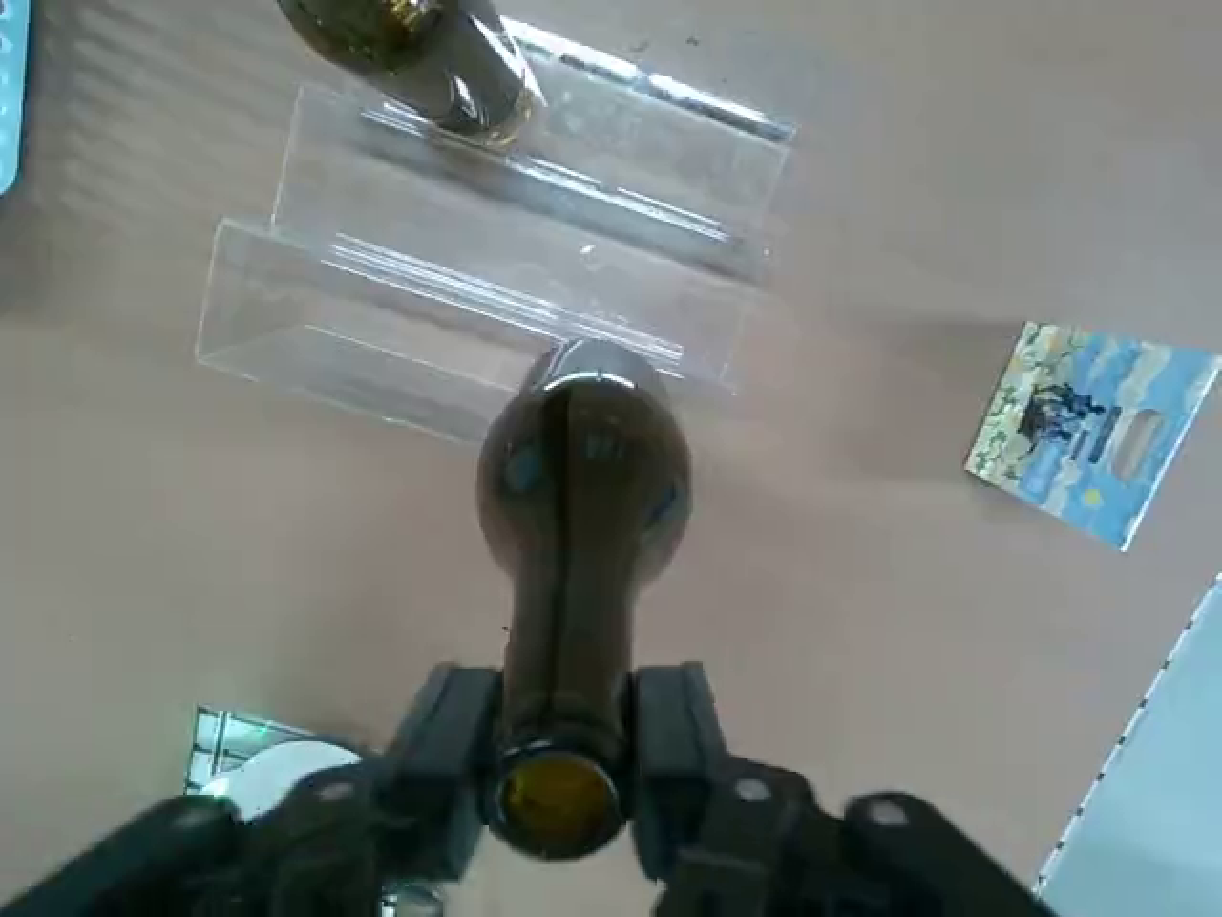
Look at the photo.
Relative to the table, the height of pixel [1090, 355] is 7.2 cm.
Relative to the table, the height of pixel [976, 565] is 0.0 cm.
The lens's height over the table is 54.7 cm.
